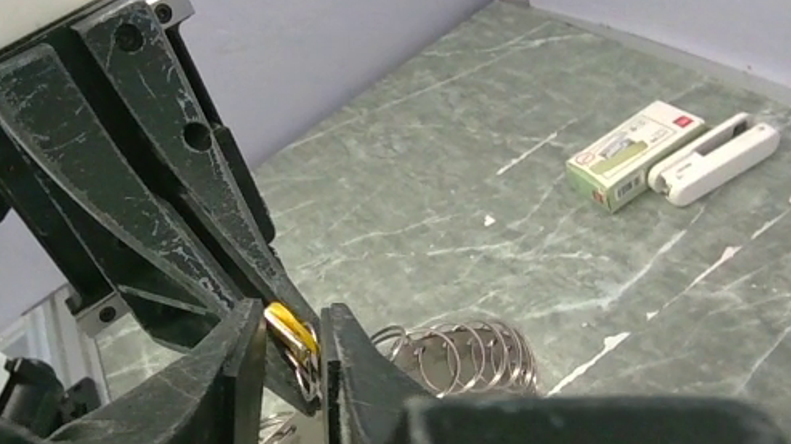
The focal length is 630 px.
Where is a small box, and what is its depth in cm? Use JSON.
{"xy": [607, 170], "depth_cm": 56.6}
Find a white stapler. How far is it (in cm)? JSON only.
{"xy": [740, 143], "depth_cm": 53.8}
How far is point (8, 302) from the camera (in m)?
0.850
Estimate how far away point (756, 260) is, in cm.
49.4
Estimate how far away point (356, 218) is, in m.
0.718
